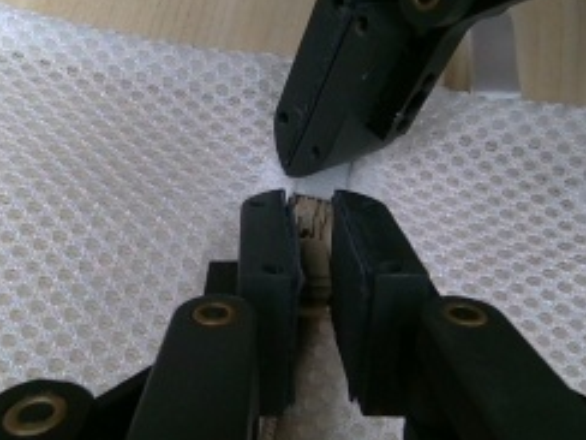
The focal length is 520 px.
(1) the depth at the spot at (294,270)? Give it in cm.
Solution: About 6.8 cm from the camera.
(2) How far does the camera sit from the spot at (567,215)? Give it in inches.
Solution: Looks like 4.8 in.
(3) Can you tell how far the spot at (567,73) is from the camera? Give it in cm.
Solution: The camera is 14.3 cm from the spot at (567,73).
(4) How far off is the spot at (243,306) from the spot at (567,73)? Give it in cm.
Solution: Approximately 12.3 cm.
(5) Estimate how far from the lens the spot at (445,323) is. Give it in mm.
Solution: 62 mm, roughly.
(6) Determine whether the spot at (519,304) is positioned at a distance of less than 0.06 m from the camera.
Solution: No
